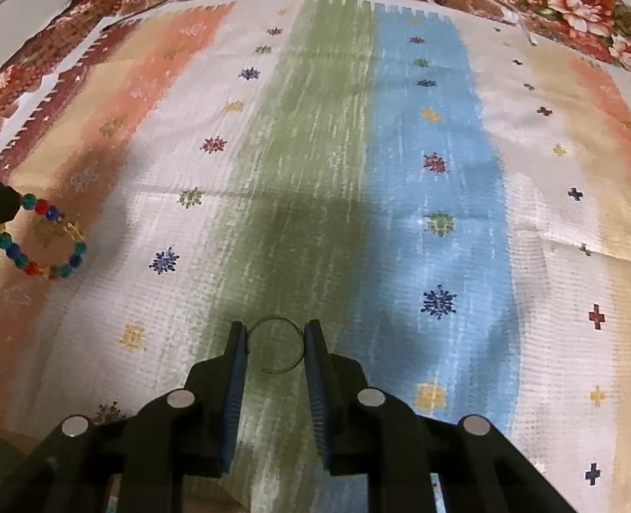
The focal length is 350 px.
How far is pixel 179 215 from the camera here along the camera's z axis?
0.252 meters

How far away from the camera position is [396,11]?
415mm

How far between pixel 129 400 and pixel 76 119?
34.9cm

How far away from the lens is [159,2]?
49.3cm

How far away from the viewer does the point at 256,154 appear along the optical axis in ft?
0.921

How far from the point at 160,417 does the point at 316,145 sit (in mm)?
254

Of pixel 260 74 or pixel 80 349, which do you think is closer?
pixel 80 349

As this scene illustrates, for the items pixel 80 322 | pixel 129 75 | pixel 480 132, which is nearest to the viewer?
pixel 80 322

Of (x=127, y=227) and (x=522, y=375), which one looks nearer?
(x=522, y=375)

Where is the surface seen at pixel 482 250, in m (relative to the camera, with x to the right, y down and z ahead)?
(0.120, -0.004, 0.228)

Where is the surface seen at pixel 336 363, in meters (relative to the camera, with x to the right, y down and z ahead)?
(0.007, 0.032, 0.101)

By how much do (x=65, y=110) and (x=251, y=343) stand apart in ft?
1.347

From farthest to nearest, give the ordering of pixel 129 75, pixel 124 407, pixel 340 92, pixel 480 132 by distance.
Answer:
pixel 129 75, pixel 340 92, pixel 480 132, pixel 124 407

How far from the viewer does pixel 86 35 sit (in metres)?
0.461

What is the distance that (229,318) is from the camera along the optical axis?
213 millimetres

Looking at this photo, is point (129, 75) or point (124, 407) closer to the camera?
point (124, 407)

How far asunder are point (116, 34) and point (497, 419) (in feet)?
2.373

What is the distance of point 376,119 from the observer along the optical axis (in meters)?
0.296

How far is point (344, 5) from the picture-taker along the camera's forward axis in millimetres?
422

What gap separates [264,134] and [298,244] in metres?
0.118

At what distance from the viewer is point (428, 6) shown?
1.417ft

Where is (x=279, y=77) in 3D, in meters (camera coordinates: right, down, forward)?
(-0.035, -0.191, 0.335)

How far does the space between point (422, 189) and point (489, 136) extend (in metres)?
0.106
